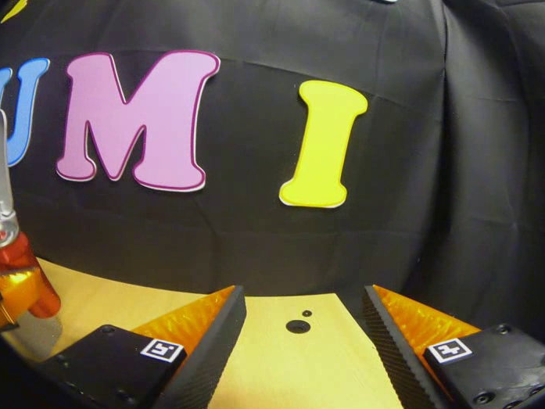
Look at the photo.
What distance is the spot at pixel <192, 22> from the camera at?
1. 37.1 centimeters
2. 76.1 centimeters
1

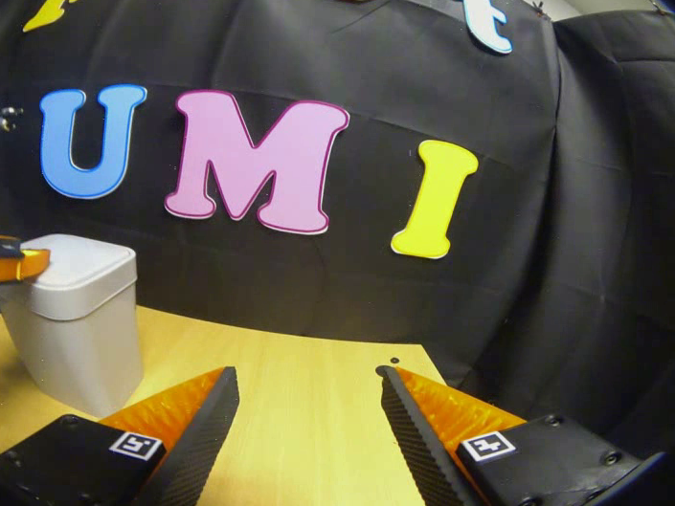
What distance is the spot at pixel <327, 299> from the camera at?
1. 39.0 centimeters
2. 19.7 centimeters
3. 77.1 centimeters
3

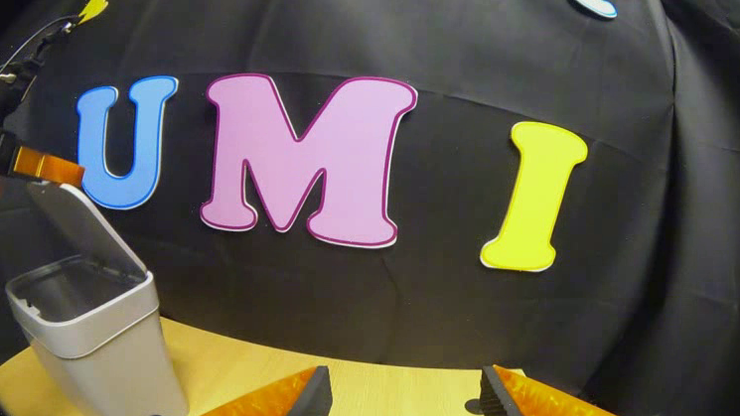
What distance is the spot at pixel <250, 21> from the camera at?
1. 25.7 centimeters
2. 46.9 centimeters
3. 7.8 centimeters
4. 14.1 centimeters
2

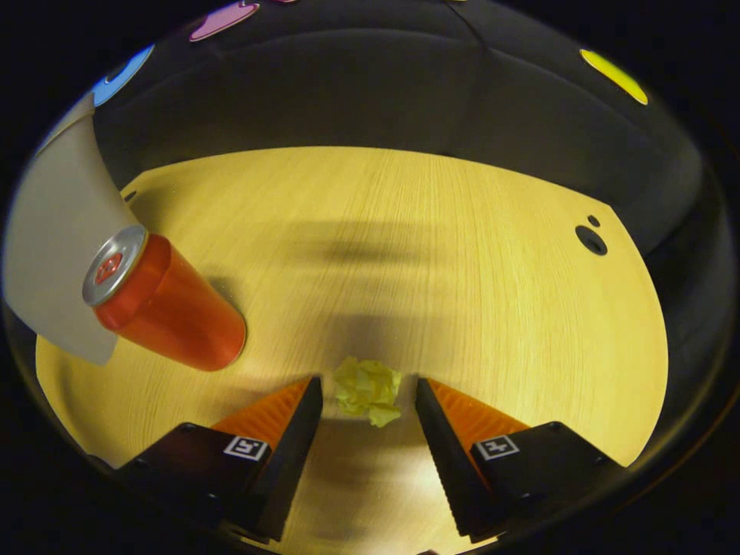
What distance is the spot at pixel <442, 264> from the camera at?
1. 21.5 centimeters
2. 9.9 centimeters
1

